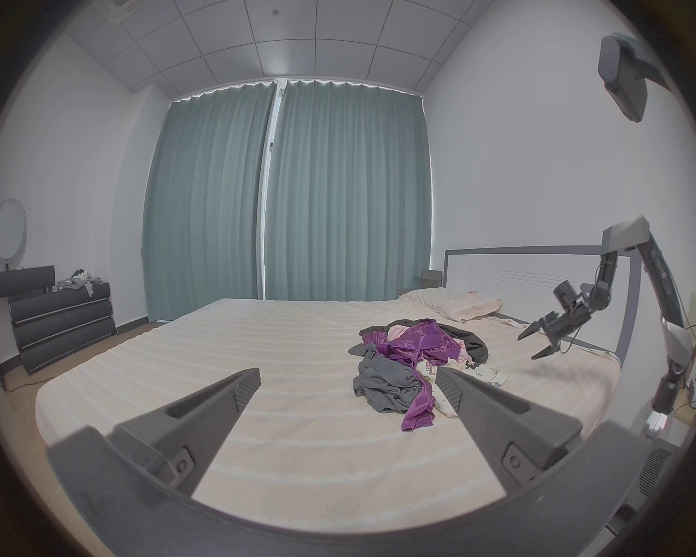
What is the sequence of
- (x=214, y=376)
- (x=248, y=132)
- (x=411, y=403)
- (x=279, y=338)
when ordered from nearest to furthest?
1. (x=411, y=403)
2. (x=214, y=376)
3. (x=279, y=338)
4. (x=248, y=132)

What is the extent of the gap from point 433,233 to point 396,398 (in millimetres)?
1859

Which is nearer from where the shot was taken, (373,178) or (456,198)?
(456,198)

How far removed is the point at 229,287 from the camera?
1707 mm

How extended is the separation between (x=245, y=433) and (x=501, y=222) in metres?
1.578

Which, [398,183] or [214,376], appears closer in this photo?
[214,376]

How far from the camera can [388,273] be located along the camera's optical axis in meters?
1.934

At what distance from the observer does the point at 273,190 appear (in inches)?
65.68

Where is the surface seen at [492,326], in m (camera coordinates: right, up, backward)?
(0.814, -0.271, -0.871)

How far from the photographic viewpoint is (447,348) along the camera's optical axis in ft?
1.729

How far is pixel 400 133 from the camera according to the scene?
1.752m

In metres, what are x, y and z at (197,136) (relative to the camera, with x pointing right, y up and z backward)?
(-1.695, 1.612, -1.454)

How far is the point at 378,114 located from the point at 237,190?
1767 millimetres

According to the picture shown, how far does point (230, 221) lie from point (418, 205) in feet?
6.383

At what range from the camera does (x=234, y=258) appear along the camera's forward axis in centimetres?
168.2

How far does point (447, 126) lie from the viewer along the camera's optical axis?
1.401 metres

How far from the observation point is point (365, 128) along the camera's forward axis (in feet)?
5.610

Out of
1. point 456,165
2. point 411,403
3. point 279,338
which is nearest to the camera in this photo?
point 411,403

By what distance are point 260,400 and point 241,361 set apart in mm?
216

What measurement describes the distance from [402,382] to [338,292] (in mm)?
1507

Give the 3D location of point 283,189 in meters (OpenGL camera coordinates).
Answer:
(-0.616, 0.863, -1.684)

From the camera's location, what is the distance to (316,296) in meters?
1.848

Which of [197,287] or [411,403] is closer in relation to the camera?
[411,403]
